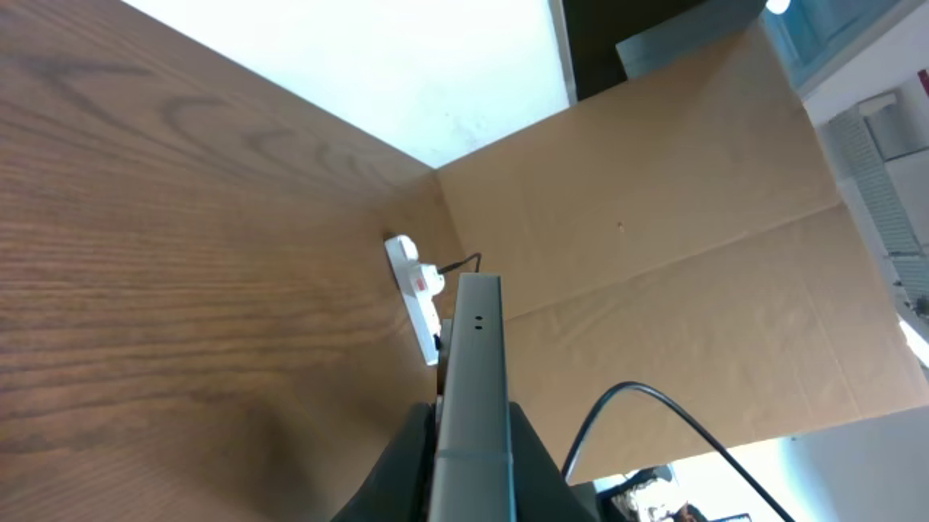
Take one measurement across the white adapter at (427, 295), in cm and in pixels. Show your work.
Actual size ~ 5.4 cm
Edges: (406, 303), (439, 292)
Size in the image = sqrt((439 - 406)**2 + (303 - 292)**2) = 35 px
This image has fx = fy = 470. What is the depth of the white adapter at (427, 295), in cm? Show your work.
Distance from the camera = focal length * actual size / size in the image = 470 * 5.4 / 35 = 72.5 cm
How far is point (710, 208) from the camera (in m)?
0.97
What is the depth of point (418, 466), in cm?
6.7
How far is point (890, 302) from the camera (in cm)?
87.7
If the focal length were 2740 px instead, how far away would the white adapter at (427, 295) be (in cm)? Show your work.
Distance from the camera = focal length * actual size / size in the image = 2740 * 5.4 / 35 = 422.7 cm
